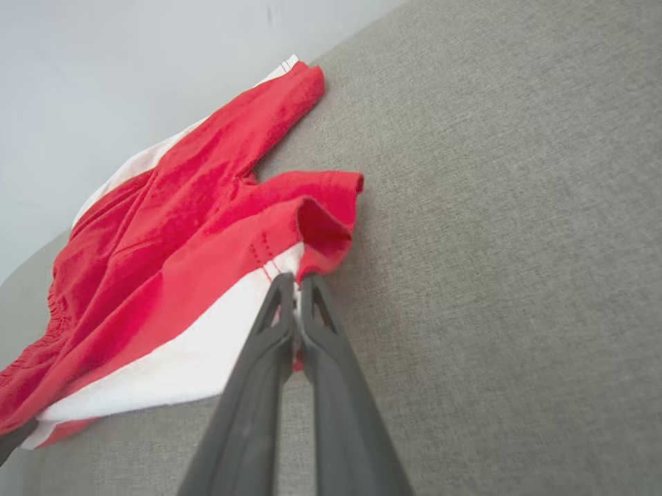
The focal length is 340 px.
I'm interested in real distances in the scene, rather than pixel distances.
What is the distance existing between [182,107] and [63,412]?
16.28 inches

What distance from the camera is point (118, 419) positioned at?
207 mm

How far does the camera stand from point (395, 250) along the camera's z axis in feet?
0.550

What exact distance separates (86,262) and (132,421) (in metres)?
0.134

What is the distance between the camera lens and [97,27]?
36.6cm

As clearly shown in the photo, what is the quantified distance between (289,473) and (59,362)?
0.542 ft

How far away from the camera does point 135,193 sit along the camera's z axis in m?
0.287

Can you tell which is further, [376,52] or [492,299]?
[376,52]

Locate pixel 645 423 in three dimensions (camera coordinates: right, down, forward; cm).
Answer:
(9.9, 5.6, 10.8)

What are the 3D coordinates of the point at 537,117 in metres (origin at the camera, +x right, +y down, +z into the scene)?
(0.098, -0.062, 0.164)

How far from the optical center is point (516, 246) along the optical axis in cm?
14.4

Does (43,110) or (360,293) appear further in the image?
(43,110)

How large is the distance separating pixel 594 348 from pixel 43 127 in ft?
2.144

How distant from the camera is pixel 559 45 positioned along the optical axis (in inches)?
6.94

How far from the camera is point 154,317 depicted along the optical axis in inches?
7.56

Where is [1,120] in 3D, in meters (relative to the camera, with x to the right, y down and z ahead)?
(-0.478, -0.186, 0.438)

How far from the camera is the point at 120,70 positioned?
1.349ft

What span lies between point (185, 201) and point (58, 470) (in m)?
0.212

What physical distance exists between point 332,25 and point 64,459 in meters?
0.501

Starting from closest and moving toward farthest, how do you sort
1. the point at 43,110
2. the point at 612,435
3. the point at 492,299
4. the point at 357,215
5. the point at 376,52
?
the point at 612,435 < the point at 492,299 < the point at 357,215 < the point at 376,52 < the point at 43,110

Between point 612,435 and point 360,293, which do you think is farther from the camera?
point 360,293

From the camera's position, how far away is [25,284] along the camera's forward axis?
16.04 inches

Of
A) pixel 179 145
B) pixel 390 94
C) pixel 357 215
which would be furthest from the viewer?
pixel 179 145
